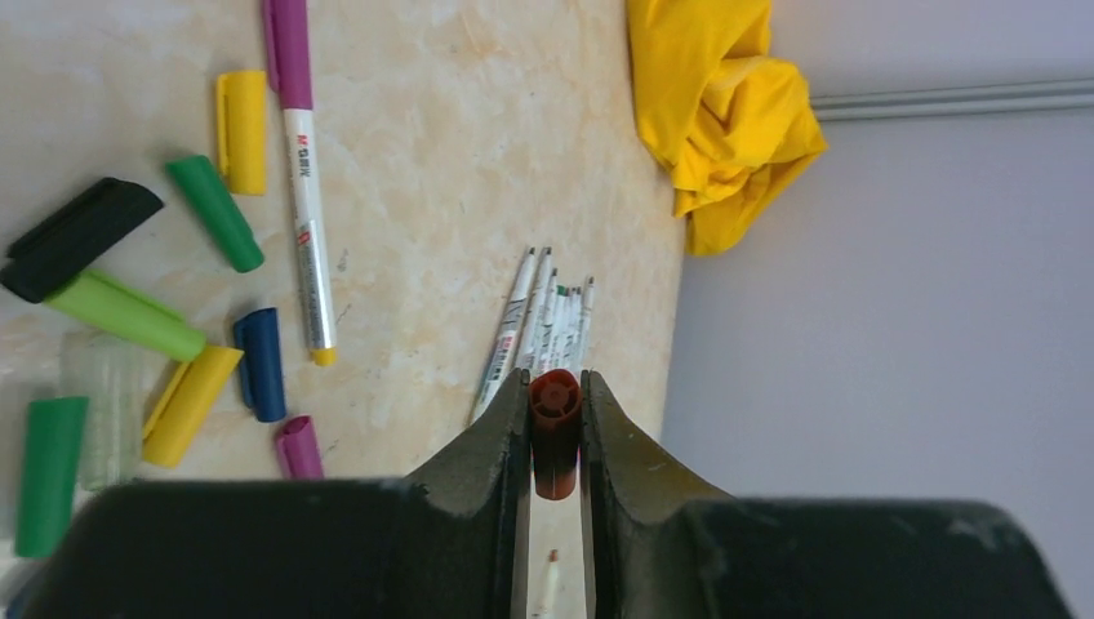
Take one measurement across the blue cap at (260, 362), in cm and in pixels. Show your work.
True span ≈ 4.1 cm
Edges: (253, 313), (269, 422)
Apparent span = √((269 − 253)² + (422 − 313)²) = 110 px
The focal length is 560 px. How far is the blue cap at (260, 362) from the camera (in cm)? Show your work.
Distance = focal length × true span / apparent span = 560 × 4.1 / 110 = 20.9 cm
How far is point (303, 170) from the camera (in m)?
0.209
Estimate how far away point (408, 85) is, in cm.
26.7
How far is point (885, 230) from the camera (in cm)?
74.3
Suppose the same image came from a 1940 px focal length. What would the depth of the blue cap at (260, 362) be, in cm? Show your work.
Distance = focal length × true span / apparent span = 1940 × 4.1 / 110 = 72.3 cm
